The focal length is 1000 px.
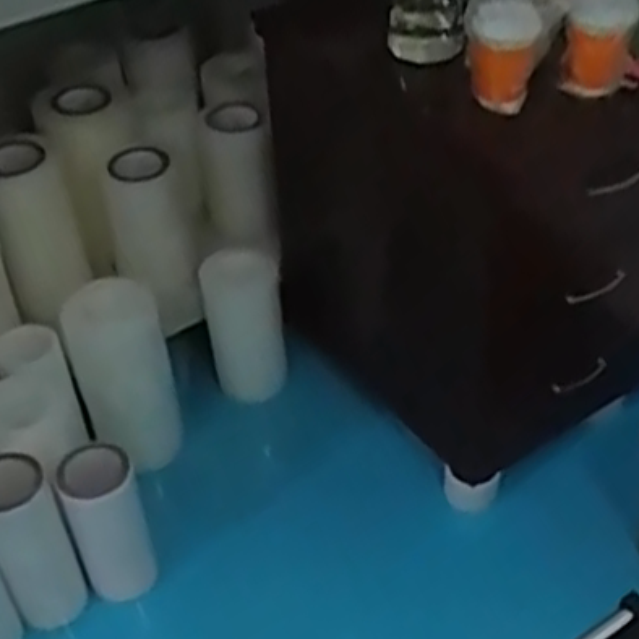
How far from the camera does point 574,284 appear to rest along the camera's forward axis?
1.54 metres

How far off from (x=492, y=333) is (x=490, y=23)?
21.75 inches

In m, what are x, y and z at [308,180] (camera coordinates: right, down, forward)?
(-0.018, -0.235, 1.711)

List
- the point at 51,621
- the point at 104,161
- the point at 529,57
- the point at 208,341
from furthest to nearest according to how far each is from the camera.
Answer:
the point at 208,341 → the point at 104,161 → the point at 51,621 → the point at 529,57

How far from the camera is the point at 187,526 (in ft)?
5.83

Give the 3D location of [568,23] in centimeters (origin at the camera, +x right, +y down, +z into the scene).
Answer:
(30.8, -36.6, 126.0)

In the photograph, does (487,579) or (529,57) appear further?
(487,579)

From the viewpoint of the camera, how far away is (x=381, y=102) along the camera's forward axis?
5.166 ft

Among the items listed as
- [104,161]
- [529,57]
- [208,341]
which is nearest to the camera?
[529,57]

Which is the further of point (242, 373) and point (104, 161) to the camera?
point (242, 373)

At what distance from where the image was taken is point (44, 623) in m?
1.54

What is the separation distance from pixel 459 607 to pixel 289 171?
0.83 m

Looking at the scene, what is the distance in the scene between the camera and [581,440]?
1.75 metres

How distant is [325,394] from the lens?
184.1 cm

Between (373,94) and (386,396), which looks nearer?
(373,94)

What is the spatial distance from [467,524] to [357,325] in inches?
15.78

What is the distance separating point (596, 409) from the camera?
1.70 meters

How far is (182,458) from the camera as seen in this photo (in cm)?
183.8

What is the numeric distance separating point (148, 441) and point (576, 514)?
2.635 ft

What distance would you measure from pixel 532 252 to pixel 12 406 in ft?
2.73

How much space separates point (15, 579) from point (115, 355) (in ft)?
1.19

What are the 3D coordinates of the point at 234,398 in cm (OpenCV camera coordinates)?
(-16.4, 15.2, 192.1)

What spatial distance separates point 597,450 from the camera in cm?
179.2
